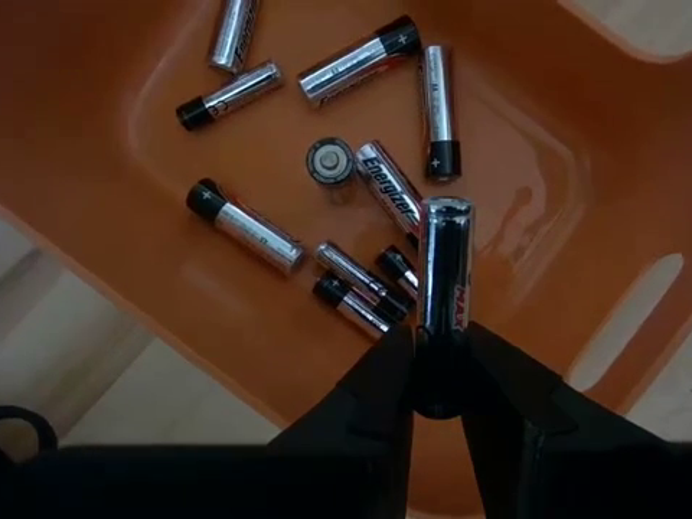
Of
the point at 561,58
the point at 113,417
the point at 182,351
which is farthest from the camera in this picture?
the point at 113,417

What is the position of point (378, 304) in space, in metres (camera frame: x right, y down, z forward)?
(0.013, 0.018, 0.180)

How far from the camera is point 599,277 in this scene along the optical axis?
14.5cm

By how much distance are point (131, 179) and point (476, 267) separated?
0.450 feet

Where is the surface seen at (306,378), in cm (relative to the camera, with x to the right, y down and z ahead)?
(-1.3, 4.0, 15.9)

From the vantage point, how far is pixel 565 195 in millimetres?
179

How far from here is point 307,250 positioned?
18.8 centimetres

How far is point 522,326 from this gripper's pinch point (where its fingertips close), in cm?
7.8

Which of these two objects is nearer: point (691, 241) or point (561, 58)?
point (691, 241)

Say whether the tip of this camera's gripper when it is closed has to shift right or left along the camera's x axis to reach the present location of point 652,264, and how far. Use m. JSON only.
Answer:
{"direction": "right", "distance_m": 0.067}

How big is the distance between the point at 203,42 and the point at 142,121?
1.58 inches

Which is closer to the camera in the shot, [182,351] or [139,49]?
[182,351]

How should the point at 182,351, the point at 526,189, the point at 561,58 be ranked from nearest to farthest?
1. the point at 182,351
2. the point at 561,58
3. the point at 526,189

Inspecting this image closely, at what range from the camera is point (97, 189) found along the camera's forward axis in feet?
0.530

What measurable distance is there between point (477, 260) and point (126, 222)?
0.126 m

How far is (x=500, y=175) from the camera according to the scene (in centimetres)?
18.1

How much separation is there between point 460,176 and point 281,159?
0.234ft

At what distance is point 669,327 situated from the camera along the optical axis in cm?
10.6

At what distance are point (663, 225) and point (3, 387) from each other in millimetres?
258

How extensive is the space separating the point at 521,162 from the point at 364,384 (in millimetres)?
138

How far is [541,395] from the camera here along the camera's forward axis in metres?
0.067

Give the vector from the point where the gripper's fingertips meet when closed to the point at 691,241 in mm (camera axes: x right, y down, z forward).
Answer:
(72, -25, 7)

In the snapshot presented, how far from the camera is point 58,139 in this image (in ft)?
0.530

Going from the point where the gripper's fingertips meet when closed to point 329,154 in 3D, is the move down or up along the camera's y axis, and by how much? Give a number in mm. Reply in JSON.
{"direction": "up", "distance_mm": 51}

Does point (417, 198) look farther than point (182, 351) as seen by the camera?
Yes

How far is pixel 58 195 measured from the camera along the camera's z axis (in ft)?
0.463

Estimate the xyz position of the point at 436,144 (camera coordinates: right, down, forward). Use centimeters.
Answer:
(3.4, -4.2, 17.1)
